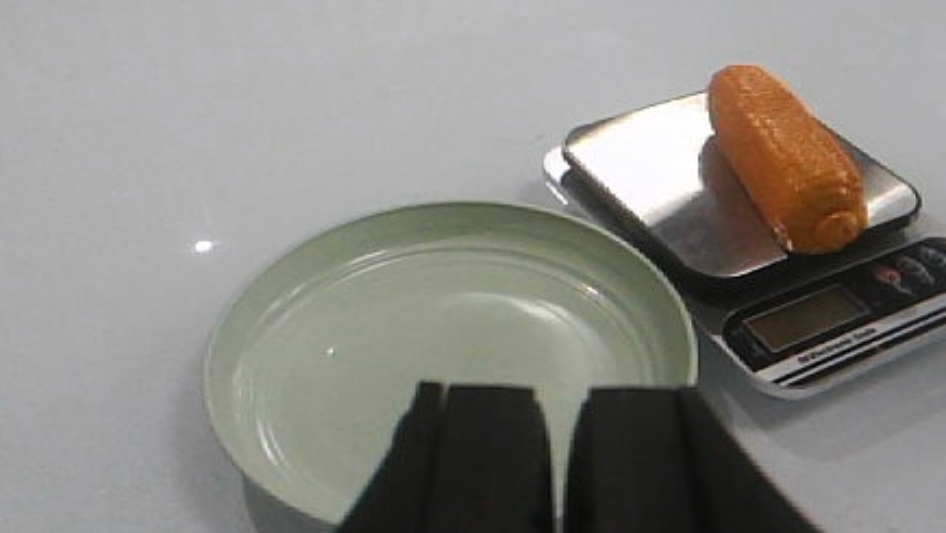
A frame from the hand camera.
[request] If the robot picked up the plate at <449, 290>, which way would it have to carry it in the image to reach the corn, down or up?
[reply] Up.
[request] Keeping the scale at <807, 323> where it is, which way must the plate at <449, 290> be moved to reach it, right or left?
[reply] Right.
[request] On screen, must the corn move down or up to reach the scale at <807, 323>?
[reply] Down.
